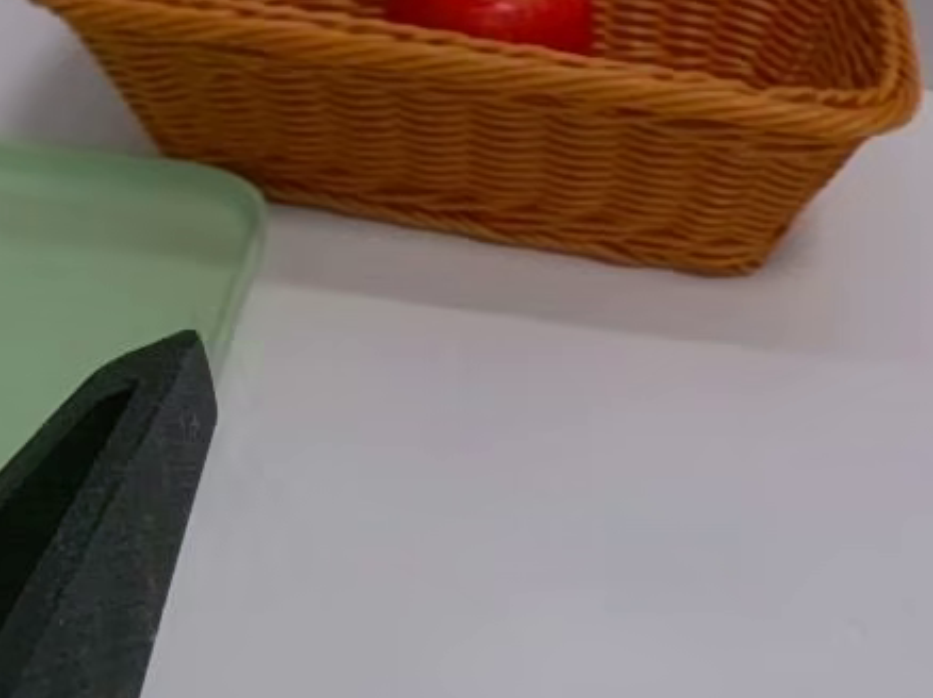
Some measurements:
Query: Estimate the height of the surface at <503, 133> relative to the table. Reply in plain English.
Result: The surface at <503, 133> is 5.4cm above the table.
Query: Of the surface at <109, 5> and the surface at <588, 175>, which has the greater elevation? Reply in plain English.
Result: Of the surface at <109, 5> and the surface at <588, 175>, the surface at <109, 5> is higher.
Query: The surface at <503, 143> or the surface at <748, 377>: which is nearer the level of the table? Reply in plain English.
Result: The one that's lower is the surface at <748, 377>.
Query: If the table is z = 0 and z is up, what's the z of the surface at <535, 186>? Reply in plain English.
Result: Measured up from the table, the surface at <535, 186> is at 3.0cm.
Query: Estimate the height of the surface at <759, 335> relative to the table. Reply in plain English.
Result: The surface at <759, 335> is 0.0cm above the table.
